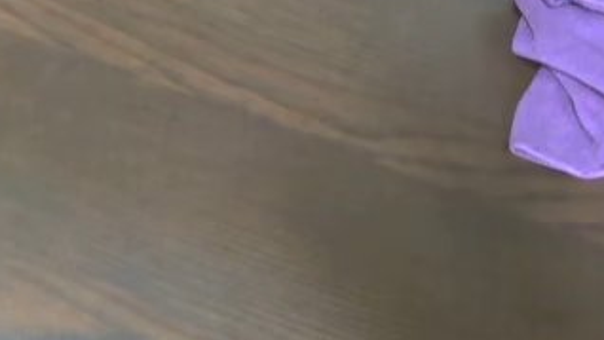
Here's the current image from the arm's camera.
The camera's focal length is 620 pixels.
| the spot at pixel [314, 257] camera depth (inches) | 16.6 |
| sensor-to-spot at pixel [549, 278] distance (inches) | 18.2 |
| distance from the spot at pixel [314, 257] to the spot at pixel [143, 238] (inches) | 4.5 |
| far object the spot at pixel [572, 54] vs the spot at pixel [291, 198] | spot at pixel [572, 54] |
| the spot at pixel [572, 54] / the spot at pixel [549, 278] distance (inches) | 6.7 |
| distance camera to the spot at pixel [143, 238] (inches) | 15.6 |
